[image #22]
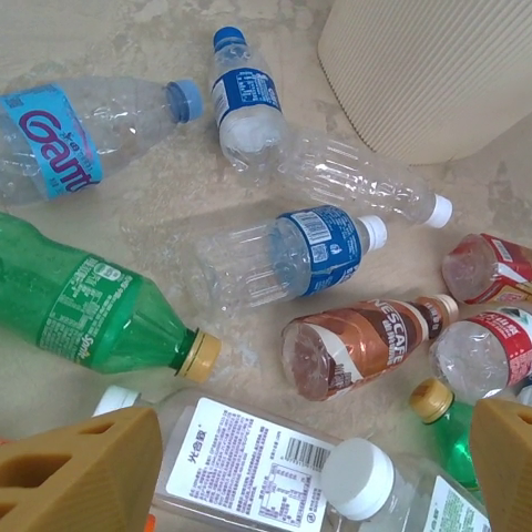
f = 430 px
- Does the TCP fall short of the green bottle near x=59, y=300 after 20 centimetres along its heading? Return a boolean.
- false
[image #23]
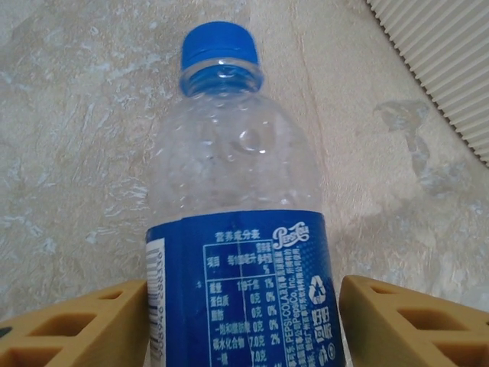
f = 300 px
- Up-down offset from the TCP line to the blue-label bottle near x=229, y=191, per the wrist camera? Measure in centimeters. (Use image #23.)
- Jog 3.5 centimetres up.
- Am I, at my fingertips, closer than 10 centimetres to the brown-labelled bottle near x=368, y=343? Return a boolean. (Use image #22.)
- false
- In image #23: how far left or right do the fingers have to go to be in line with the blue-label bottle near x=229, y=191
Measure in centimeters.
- 0.4 centimetres left, roughly.
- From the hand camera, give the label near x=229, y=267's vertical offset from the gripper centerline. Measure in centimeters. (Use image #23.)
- The label near x=229, y=267 is 2.3 centimetres up.
